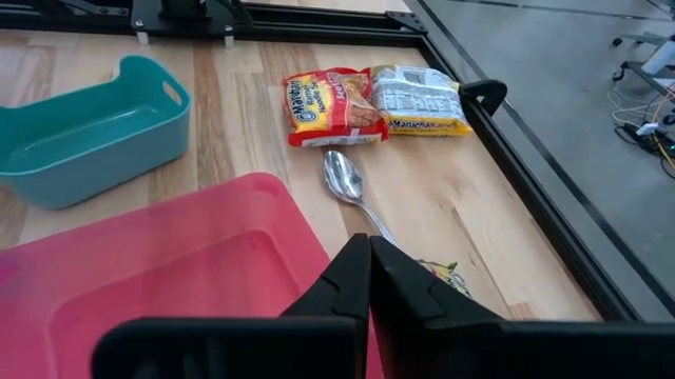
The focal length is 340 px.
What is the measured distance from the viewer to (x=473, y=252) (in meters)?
0.35

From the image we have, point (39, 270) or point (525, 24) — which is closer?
point (39, 270)

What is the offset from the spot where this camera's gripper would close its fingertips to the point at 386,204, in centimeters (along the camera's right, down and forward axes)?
(4.0, -0.5, 25.3)

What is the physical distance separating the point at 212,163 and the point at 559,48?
11.672ft

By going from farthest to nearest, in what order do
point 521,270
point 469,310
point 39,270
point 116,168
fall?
point 521,270, point 116,168, point 39,270, point 469,310

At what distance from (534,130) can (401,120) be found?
6.978ft

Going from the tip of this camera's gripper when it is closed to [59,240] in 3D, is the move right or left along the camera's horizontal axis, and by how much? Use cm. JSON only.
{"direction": "left", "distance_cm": 18.3}

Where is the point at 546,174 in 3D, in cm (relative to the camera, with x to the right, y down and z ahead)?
(117.2, -10.0, 191.9)

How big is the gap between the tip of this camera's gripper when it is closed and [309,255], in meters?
0.16

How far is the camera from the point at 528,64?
2.68 meters

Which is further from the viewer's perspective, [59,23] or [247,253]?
[59,23]

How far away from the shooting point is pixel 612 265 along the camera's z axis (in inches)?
63.09

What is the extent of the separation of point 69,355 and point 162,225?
10.1 cm

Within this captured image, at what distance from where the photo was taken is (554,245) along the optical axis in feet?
1.23

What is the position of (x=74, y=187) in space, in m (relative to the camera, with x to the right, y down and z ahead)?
(-0.210, -0.003, 0.271)

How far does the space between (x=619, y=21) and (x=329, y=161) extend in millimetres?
4794

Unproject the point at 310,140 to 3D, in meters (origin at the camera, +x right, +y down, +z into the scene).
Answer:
(-0.029, -0.054, 0.360)

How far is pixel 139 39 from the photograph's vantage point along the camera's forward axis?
433mm

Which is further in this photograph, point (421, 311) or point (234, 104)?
point (234, 104)

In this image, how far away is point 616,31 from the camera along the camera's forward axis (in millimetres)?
3463

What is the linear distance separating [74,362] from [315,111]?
290mm

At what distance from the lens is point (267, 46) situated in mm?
495

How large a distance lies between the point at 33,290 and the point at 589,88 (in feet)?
10.96

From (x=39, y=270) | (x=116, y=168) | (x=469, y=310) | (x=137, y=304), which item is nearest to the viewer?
(x=469, y=310)

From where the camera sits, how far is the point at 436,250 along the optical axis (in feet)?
1.12

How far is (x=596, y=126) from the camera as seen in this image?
232.6 centimetres

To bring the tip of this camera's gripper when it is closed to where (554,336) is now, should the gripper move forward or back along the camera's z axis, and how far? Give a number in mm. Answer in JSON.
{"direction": "back", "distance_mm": 74}
